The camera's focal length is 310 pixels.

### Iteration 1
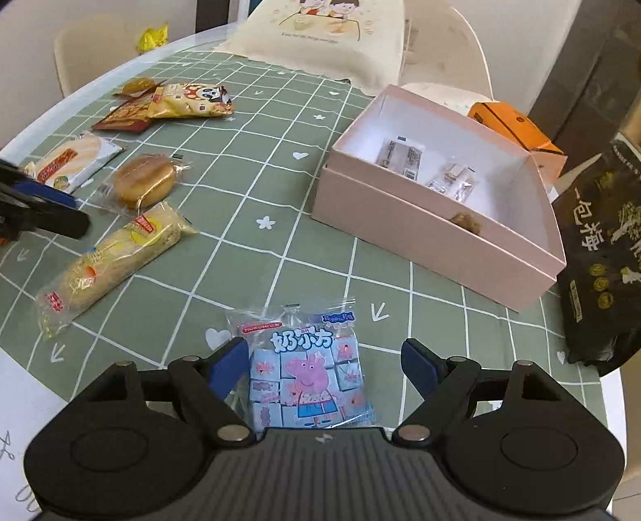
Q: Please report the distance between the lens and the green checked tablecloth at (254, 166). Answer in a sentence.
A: The distance between the lens and the green checked tablecloth at (254, 166) is 26.5 centimetres.
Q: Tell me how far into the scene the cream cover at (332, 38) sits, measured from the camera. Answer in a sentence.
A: From where the picture was taken, the cream cover at (332, 38) is about 42.7 centimetres away.
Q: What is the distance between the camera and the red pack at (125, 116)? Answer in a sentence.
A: The camera sees the red pack at (125, 116) at a depth of 28.2 centimetres.
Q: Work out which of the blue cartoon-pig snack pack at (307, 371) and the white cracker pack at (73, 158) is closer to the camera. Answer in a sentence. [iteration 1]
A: In the comparison between the blue cartoon-pig snack pack at (307, 371) and the white cracker pack at (73, 158), the closer to the camera is the blue cartoon-pig snack pack.

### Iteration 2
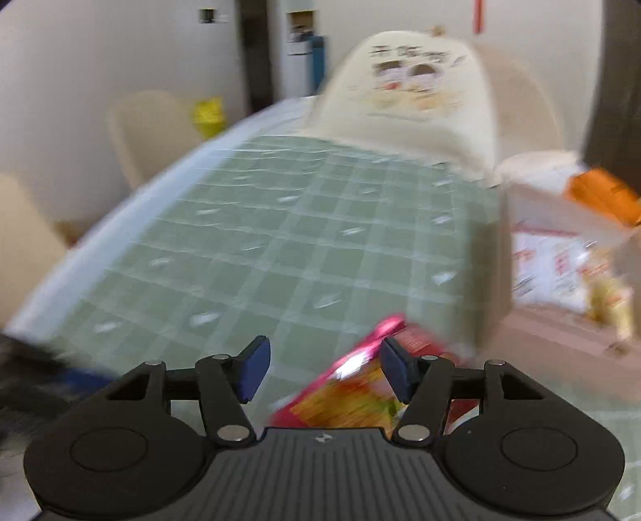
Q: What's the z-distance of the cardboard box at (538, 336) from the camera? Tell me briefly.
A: The cardboard box at (538, 336) sits 16.0 centimetres from the camera.
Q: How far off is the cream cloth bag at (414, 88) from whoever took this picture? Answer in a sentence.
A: The distance from the camera to the cream cloth bag at (414, 88) comes out to 45.2 centimetres.
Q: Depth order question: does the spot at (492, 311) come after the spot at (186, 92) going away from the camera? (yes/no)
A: No.
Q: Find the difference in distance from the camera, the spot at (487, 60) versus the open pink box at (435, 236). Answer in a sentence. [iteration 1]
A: Depth-wise, the spot at (487, 60) exceeds the open pink box at (435, 236) by 113.0 centimetres.

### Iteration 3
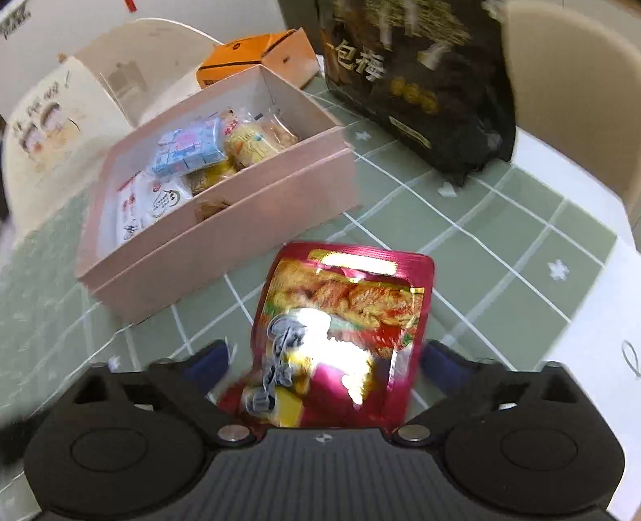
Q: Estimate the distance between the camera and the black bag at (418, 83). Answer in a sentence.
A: The camera is separated from the black bag at (418, 83) by 17.9 centimetres.
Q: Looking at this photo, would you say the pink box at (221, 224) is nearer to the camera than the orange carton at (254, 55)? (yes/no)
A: Yes.
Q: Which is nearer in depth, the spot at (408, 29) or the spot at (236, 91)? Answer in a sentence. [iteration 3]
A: Between the spot at (408, 29) and the spot at (236, 91), the one more in the foreground is the spot at (408, 29).
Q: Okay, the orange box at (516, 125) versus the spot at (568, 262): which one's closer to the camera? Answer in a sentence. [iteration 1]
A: Of the orange box at (516, 125) and the spot at (568, 262), the shallower in depth is the spot at (568, 262).
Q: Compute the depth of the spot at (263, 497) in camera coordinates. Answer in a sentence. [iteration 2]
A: The distance between the lens and the spot at (263, 497) is 3.9 centimetres.
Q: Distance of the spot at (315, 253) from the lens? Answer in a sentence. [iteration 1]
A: The photo places the spot at (315, 253) at a depth of 21.6 centimetres.
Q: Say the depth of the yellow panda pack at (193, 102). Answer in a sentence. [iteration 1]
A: The distance between the lens and the yellow panda pack at (193, 102) is 28.5 centimetres.
